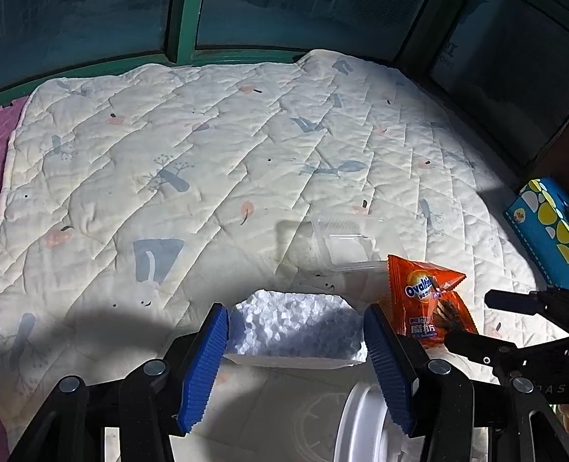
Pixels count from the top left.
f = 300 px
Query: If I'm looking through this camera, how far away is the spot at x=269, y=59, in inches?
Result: The camera is 20.8 in from the spot at x=269, y=59.
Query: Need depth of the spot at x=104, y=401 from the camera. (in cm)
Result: That's 6.5 cm.
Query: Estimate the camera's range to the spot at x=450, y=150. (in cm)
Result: Its depth is about 48.9 cm.
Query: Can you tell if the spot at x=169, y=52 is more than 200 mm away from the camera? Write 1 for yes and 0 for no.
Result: 1
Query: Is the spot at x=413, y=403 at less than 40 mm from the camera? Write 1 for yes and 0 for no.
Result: 0
